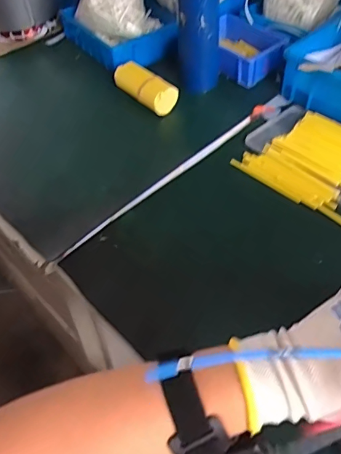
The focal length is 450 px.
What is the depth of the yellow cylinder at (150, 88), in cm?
72.2
